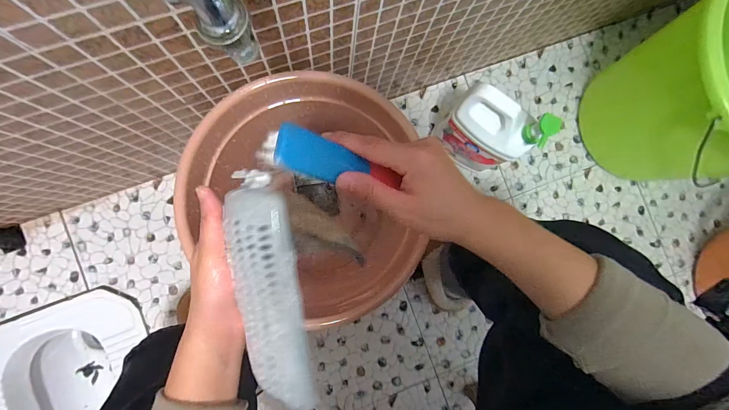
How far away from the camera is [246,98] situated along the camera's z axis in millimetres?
465

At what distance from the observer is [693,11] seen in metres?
0.524

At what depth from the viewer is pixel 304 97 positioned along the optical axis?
0.490m

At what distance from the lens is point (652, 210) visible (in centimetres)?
83.7

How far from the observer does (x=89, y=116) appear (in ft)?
1.397

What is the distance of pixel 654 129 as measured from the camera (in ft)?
2.116

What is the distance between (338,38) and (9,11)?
1.031 ft

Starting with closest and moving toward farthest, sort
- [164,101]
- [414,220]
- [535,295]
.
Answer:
[414,220], [535,295], [164,101]

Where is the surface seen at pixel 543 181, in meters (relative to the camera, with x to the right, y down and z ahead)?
(0.421, -0.056, 0.816)

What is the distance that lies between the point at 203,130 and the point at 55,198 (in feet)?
1.359

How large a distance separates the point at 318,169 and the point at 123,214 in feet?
2.213

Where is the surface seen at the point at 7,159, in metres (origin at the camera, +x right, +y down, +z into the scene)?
(-0.462, -0.059, 0.449)

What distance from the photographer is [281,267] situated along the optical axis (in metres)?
0.216

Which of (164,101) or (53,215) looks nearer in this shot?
(164,101)

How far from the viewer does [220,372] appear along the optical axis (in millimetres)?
270

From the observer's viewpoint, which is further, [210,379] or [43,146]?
[43,146]

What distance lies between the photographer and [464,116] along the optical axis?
597 millimetres

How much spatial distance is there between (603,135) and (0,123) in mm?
1031

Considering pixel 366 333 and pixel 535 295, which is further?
pixel 366 333

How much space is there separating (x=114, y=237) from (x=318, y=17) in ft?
2.076

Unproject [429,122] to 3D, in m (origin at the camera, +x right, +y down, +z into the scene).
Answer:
(0.149, -0.188, 0.791)

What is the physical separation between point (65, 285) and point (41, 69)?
574 mm

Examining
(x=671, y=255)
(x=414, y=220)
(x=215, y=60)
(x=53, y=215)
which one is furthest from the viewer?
(x=671, y=255)
